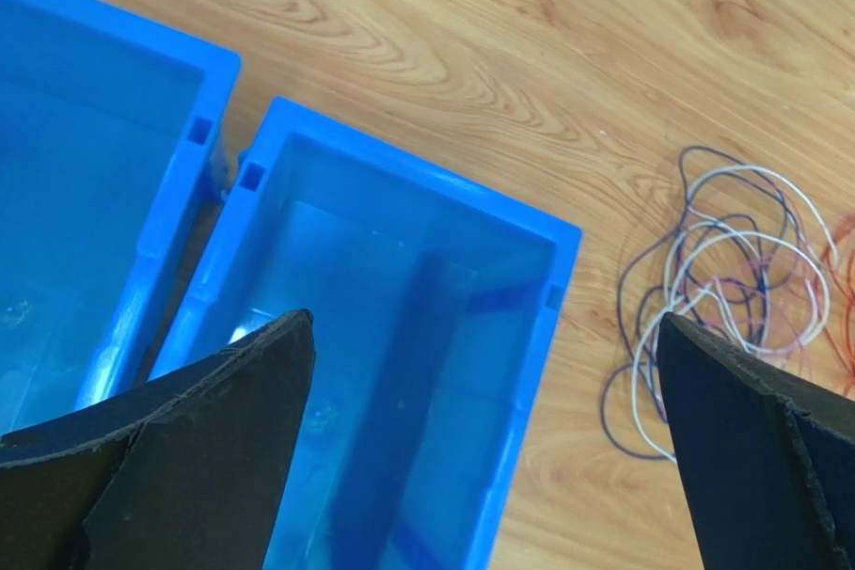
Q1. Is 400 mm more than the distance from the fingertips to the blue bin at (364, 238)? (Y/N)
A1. Y

